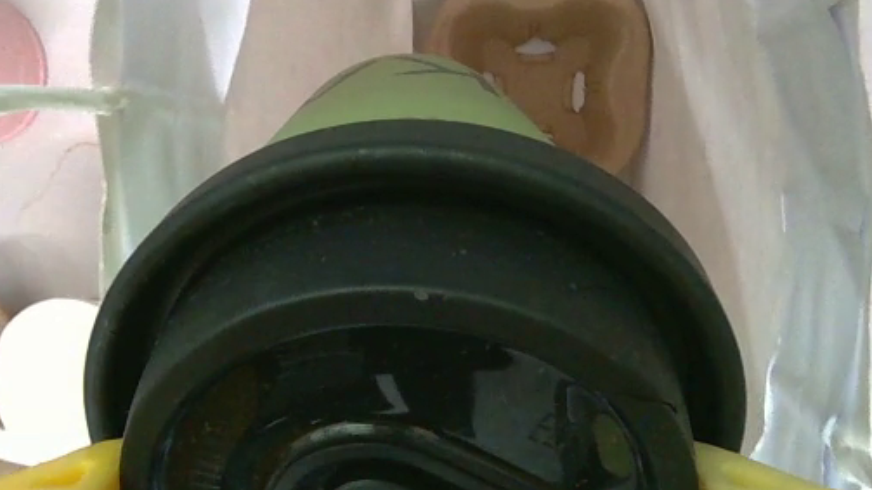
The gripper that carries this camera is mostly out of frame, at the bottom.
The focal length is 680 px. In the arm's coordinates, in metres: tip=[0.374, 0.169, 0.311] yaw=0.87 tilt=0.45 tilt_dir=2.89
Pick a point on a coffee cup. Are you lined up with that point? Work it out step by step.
Coffee cup: pixel (418, 395)
Spot straight below the gripper: (406, 482)
Error right in the picture ≈ 0.005 m
Error up in the picture ≈ 0.019 m
Picture right, in the arm's axes = (cos(yaw), sin(yaw)) = (cos(0.87), sin(0.87)) = (0.645, 0.764)
Picture up, in the arm's axes = (-sin(yaw), cos(yaw)) = (-0.764, 0.645)
Move = error right · picture right + error up · picture up = 0.005 · (0.645, 0.764) + 0.019 · (-0.764, 0.645) = (-0.011, 0.016) m
Target = tip + move = (0.374, 0.169) + (-0.011, 0.016) = (0.363, 0.185) m
Length of the move = √((-0.011)² + 0.016²) = 0.019 m
Lined up (within 0.02 m)? 0.019 < 0.02, so yes
